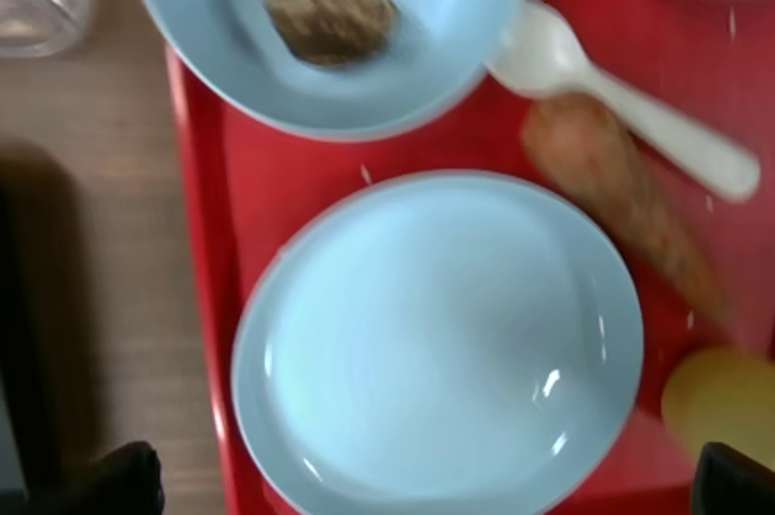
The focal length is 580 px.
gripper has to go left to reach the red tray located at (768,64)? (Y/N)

N

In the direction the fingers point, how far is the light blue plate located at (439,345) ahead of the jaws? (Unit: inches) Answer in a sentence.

The light blue plate located at (439,345) lies ahead of the gripper tips, along the gripper axis, by 6.1 inches.

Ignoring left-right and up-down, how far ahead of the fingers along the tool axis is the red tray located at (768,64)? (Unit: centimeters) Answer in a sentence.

Along the gripper's pointing direction, the red tray located at (768,64) lies ahead of the fingertips by 20.0 centimeters.

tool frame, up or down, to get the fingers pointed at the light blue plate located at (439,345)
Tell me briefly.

It's down.

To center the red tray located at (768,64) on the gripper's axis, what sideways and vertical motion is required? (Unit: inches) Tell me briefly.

You'd move 6.0 inches right and 1.6 inches up.

